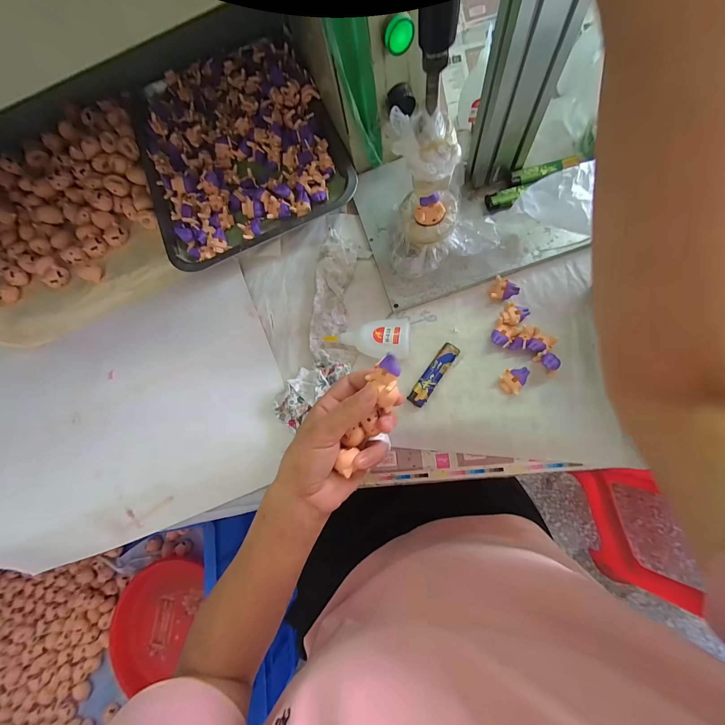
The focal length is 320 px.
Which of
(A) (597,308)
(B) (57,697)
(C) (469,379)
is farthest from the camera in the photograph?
(B) (57,697)

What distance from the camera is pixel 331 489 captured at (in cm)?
27.0

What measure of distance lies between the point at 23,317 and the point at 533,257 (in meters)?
0.689

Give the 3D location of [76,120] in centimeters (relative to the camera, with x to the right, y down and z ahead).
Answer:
(-41.3, -34.9, 45.5)

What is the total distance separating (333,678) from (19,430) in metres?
0.520

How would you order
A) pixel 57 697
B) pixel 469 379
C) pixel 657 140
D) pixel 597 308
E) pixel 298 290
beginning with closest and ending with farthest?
pixel 657 140 < pixel 597 308 < pixel 469 379 < pixel 298 290 < pixel 57 697

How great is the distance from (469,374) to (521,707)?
0.259 metres

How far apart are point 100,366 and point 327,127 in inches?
17.53

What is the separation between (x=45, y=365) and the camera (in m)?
0.438

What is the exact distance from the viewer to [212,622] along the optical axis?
0.908 feet

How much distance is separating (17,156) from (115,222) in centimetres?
19.8

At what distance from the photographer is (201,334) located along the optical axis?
42.4 cm

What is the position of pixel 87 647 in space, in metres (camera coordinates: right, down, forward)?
(-0.541, 0.560, 0.619)

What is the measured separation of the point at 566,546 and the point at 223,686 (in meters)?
0.959

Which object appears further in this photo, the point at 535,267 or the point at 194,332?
the point at 194,332

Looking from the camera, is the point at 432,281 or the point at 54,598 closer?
the point at 432,281

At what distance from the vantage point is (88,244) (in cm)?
44.0

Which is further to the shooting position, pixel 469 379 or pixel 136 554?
pixel 136 554

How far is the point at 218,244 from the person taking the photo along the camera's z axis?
404 mm

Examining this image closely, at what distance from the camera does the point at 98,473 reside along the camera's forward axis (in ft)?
1.285

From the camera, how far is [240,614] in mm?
269

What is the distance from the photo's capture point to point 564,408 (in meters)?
0.340

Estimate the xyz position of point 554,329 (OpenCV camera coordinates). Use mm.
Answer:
(213, -36, 350)
